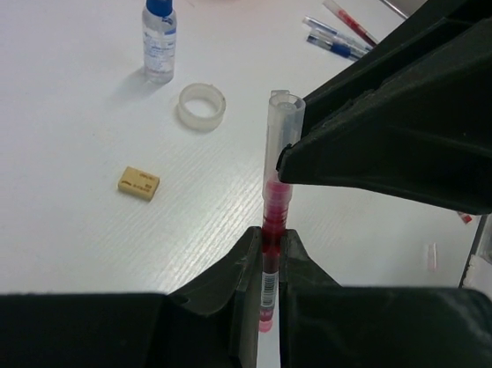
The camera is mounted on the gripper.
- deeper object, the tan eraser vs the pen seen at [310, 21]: the pen
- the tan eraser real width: 3.3cm
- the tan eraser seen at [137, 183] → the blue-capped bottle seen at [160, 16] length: 15.5cm
